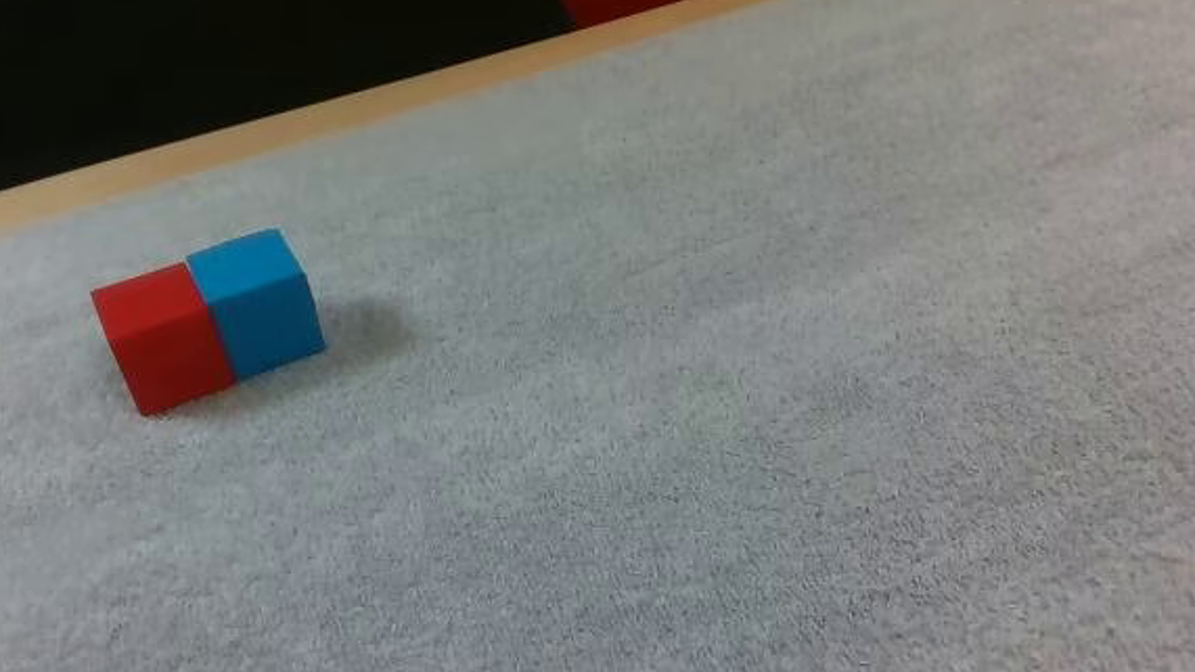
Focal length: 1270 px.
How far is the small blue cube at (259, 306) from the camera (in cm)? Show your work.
Physical size ≈ 5.2 cm
Endpoints: (235, 240), (281, 363)
Size in the image = √((281 − 235)² + (363 − 240)²) = 131 px
Distance from the camera = focal length × physical size ÷ size in the image = 1270 × 5.2 ÷ 131 = 50.4 cm
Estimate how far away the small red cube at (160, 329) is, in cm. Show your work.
Physical size ≈ 4.9 cm
Endpoints: (141, 277), (186, 399)
Size in the image = √((186 − 141)² + (399 − 277)²) = 130 px
Distance from the camera = focal length × physical size ÷ size in the image = 1270 × 4.9 ÷ 130 = 47.9 cm
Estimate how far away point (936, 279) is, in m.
0.51
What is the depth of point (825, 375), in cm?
47.4
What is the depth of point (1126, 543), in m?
0.40
